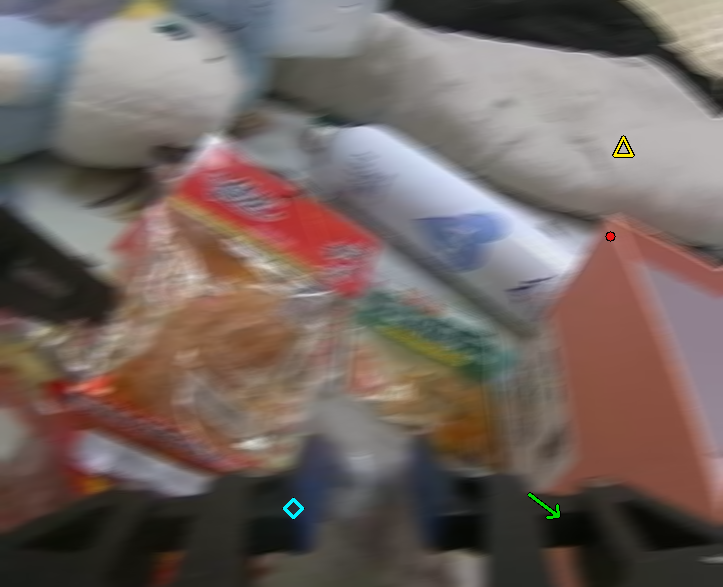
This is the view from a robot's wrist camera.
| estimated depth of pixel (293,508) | 3.5 inches. |
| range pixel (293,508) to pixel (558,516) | 1.8 inches. |
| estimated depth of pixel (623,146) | 19.0 inches. |
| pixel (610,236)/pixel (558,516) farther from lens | Pixel (610,236). |
